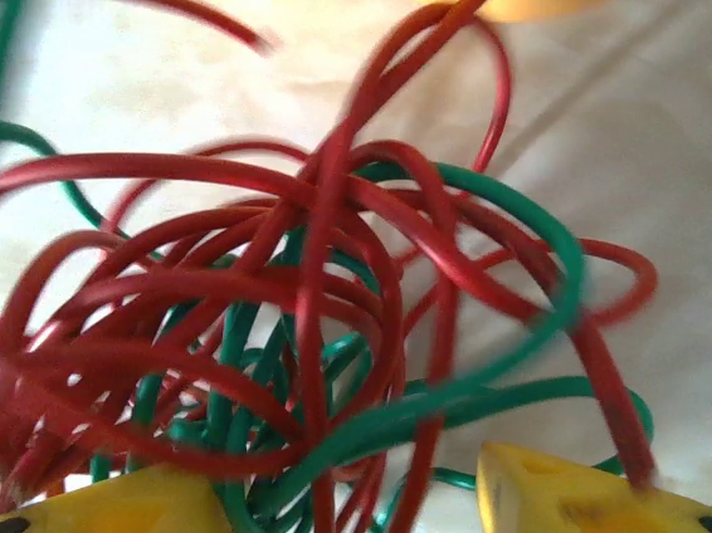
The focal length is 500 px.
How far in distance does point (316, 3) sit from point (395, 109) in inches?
1.43

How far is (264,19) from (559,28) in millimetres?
75

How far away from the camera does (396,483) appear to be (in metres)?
0.120

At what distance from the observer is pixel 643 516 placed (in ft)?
0.211

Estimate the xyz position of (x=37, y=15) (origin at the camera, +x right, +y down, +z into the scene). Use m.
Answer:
(-0.095, -0.075, 0.149)

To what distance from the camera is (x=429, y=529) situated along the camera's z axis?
118mm

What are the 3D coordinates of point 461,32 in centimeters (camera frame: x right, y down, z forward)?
(2.6, -5.7, 12.2)

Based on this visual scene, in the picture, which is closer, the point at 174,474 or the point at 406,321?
the point at 174,474

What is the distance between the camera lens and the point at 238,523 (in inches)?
2.89

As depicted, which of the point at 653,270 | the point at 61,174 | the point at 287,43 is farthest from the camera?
the point at 287,43

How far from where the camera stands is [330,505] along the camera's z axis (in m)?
0.071

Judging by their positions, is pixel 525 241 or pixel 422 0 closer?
pixel 525 241

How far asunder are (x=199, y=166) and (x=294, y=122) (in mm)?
68

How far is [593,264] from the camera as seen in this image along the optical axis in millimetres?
113

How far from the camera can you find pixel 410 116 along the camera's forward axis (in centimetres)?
12.3

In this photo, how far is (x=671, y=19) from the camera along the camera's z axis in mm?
111

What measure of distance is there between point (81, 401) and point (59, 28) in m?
0.128

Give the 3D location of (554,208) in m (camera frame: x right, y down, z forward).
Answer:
(0.046, -0.014, 0.115)

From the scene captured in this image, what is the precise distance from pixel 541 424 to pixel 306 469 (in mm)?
69

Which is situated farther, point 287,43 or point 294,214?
point 287,43

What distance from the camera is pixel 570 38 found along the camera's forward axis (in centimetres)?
11.6

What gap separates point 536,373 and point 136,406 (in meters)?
0.086

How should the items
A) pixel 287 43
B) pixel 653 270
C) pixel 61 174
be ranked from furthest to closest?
pixel 287 43, pixel 653 270, pixel 61 174
